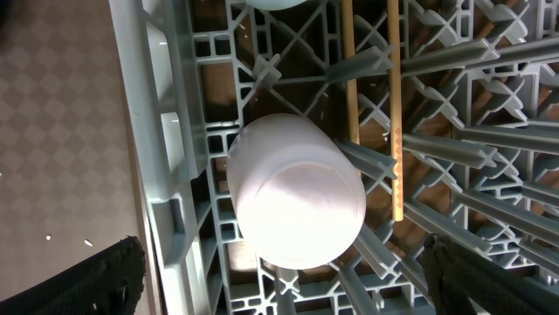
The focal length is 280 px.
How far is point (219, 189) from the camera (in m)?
0.216
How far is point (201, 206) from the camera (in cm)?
20.4
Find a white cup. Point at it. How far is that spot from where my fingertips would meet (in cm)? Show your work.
Where the fingertips would meet: pixel (276, 260), depth ≈ 9.5 cm
White cup: pixel (295, 185), depth ≈ 11.7 cm
Ahead = object depth - fingertip depth = 11.7 - 9.5 = 2.2 cm
Right of the fingertips ≈ 0.8 cm
Down from the fingertips ≈ -2.3 cm
Distance = √(ahead² + right² + down²) = √(2.2² + 0.8² + (-2.3)²) = 3.3 cm
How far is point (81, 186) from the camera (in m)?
0.213
